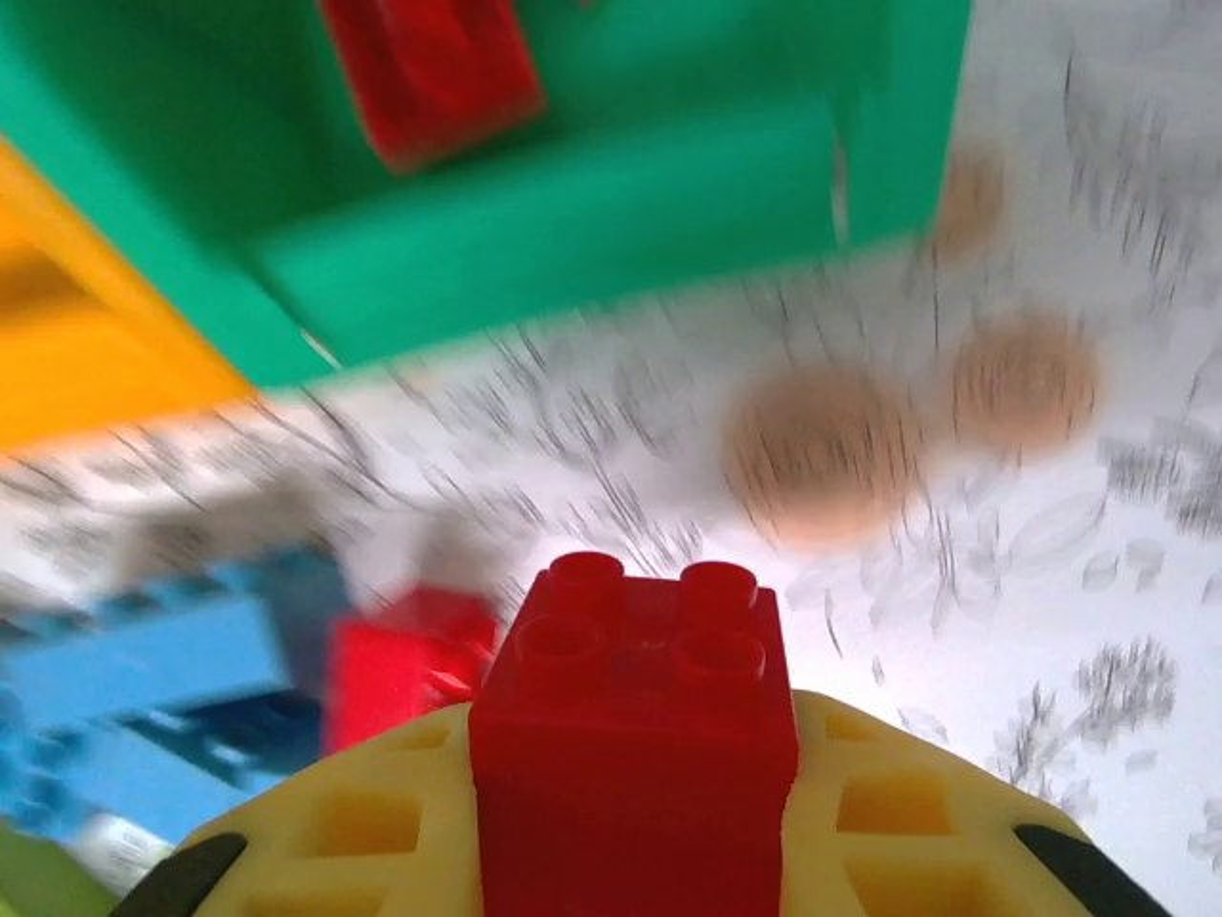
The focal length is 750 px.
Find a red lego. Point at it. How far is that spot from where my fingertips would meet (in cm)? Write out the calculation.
Where the fingertips would meet: at (626, 742), depth ≈ 9.3 cm
Red lego: at (634, 734), depth ≈ 6.7 cm
Forward = object depth − fingertip depth = 6.7 − 9.3 = -2.6 cm
Right of the fingertips ≈ 0.0 cm
Down from the fingertips ≈ -1.1 cm
Straight-line distance = √(forward² + right² + down²) = √((-2.6)² + 0.0² + (-1.1)²) = 2.8 cm
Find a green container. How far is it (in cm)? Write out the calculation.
Location: (193, 123)
Edges: (62, 192), (938, 192)
Span in pixels = 938 − 62 = 876 px
Actual span ≈ 12.6 cm
Distance = focal length × actual span / span in pixels = 750 × 12.6 / 876 = 10.8 cm
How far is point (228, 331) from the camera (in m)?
0.122
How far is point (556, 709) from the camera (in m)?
0.069
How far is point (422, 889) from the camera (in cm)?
5.6
